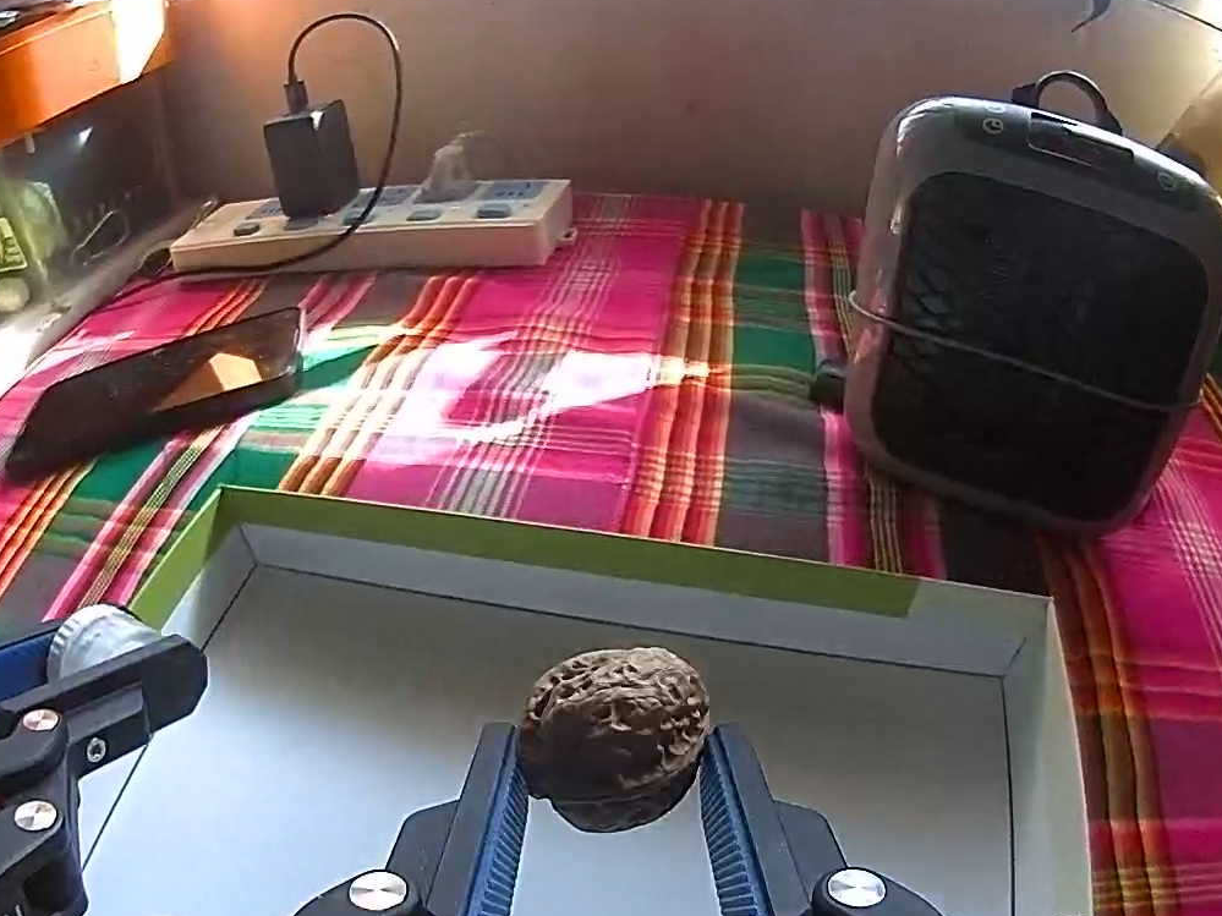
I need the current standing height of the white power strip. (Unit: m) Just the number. 0.029
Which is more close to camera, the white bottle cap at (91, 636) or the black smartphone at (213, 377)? white bottle cap
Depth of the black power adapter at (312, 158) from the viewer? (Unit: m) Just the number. 0.365
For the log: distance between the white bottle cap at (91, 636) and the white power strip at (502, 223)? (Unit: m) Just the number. 0.303
